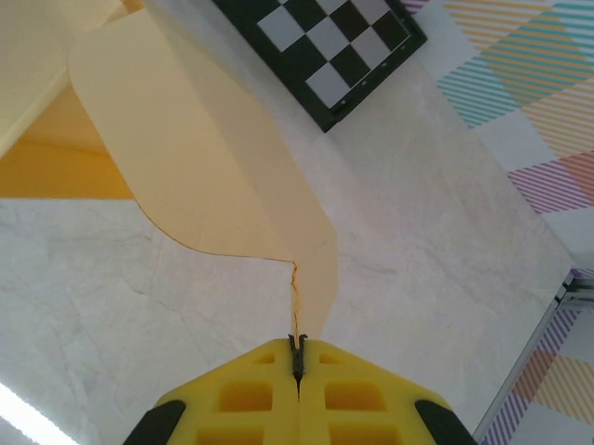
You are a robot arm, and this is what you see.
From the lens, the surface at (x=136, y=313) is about 36.4 cm away.
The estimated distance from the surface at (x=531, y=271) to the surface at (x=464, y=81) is 30.1 cm.
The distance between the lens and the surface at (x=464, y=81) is 48.4 cm.
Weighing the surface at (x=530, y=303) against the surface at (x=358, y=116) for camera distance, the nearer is the surface at (x=358, y=116).
